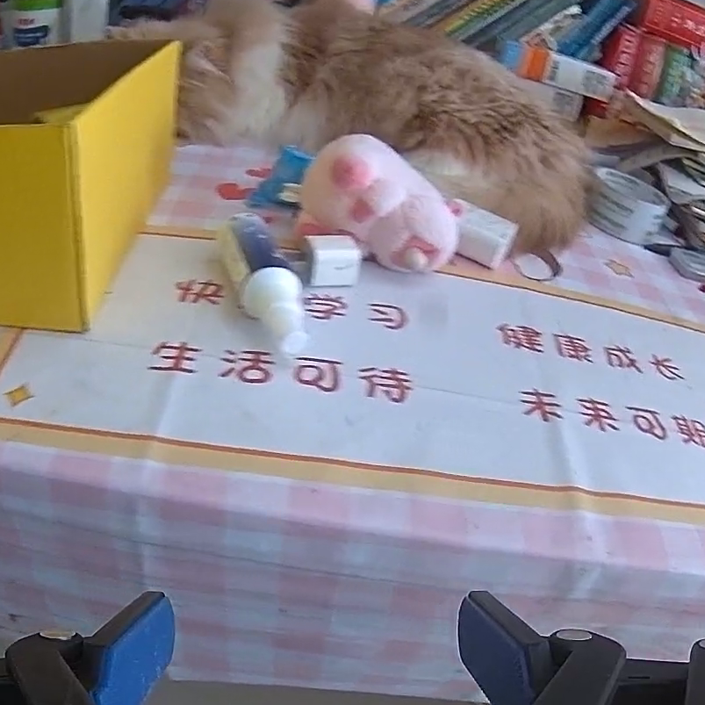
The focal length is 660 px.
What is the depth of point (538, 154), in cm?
48.9
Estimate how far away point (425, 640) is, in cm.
32.7
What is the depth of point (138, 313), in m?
0.352
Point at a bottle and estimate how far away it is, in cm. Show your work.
Position in the image: (266, 282)
Opposite edges: (239, 300), (292, 267)
Size in pixels = √((292 - 239)² + (300 - 267)²) = 62 px
Real size ≈ 3.4 cm
Distance from the camera = focal length × real size / size in pixels = 660 × 3.4 / 62 = 36.2 cm
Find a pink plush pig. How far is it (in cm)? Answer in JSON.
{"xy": [363, 190], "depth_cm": 37.6}
